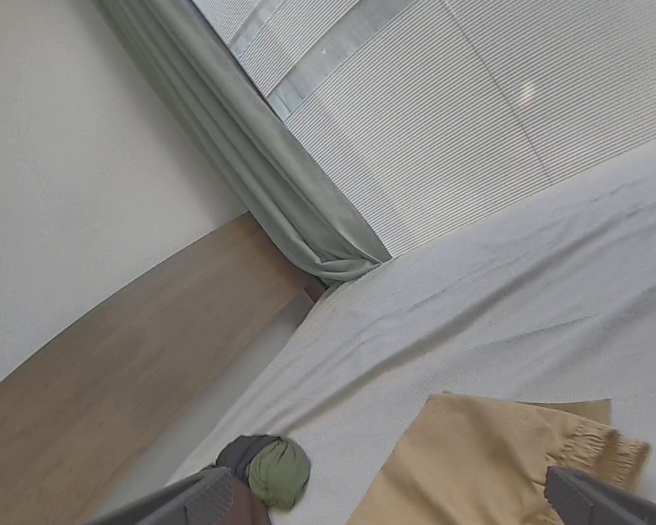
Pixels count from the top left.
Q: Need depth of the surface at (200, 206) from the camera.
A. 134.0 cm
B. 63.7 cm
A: A.
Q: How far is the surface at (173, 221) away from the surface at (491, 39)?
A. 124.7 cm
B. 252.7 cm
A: A.
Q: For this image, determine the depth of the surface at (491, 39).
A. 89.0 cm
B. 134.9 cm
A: A.
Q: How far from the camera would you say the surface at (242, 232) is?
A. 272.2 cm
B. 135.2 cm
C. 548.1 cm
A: B.
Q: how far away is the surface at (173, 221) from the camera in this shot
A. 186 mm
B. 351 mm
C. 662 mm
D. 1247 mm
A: D.
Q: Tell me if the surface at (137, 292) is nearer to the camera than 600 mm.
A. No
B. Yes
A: A.
